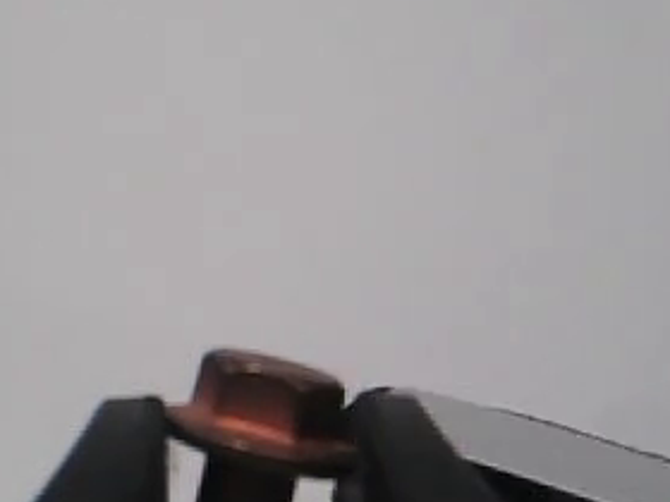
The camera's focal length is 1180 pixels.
camera to the surface at (x=532, y=68) distance pls
73.4 centimeters
Work out how far the surface at (x=623, y=276) is from the camera's viewpoint.
73.4 centimeters
does the surface at (x=582, y=39) sit further than 100 centimeters away from the lens
Return a boolean.
false
Please compute the straight-line distance between the surface at (x=460, y=484) and the surface at (x=159, y=455).
2.6 centimeters
Tell me how far into the scene the surface at (x=206, y=278) sits, measured from the camera.
76.9 centimeters
